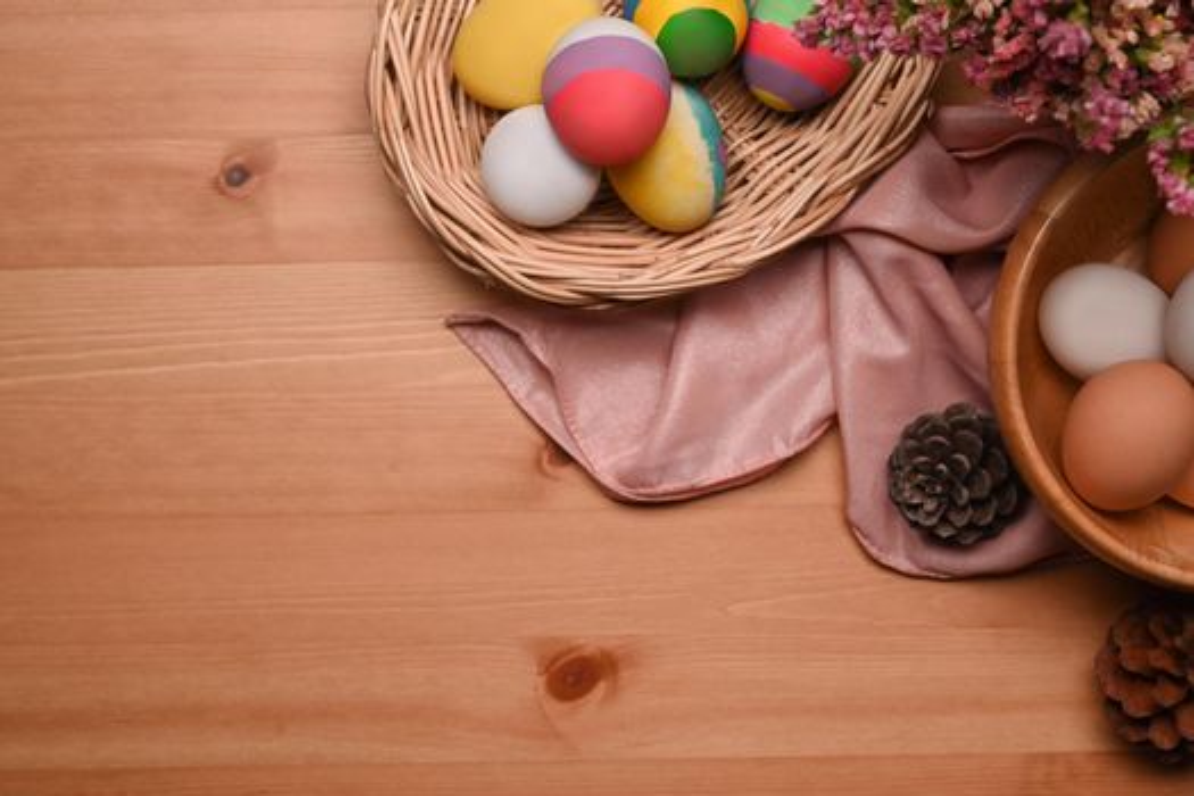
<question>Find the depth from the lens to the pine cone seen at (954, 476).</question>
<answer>966 millimeters.</answer>
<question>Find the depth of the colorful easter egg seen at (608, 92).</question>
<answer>932 millimeters.</answer>
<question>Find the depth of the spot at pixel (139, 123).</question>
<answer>1047 millimeters.</answer>
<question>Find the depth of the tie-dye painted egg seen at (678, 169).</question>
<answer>957 millimeters.</answer>
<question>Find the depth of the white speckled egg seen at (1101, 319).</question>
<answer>933 millimeters.</answer>
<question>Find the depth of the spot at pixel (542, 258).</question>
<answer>970 millimeters.</answer>
